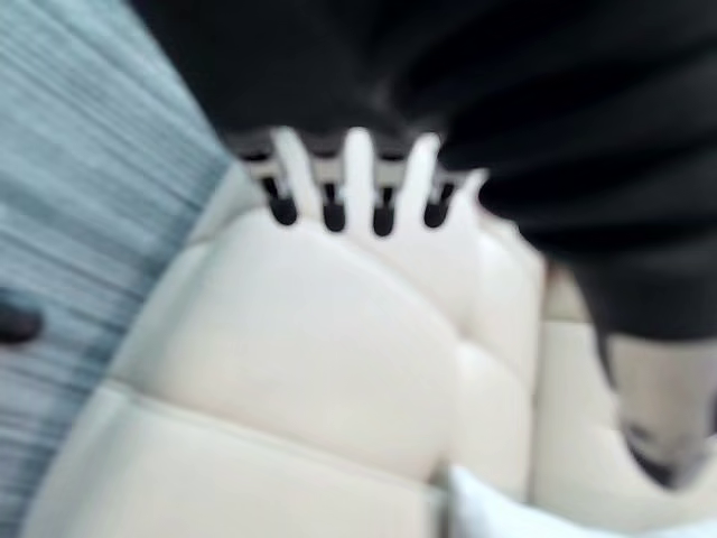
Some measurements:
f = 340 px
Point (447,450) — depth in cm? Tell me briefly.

Approximately 39.3 centimeters.

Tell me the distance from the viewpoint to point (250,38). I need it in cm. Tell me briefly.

About 6.4 centimeters.

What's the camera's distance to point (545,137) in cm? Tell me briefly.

It's 6.2 centimeters away.

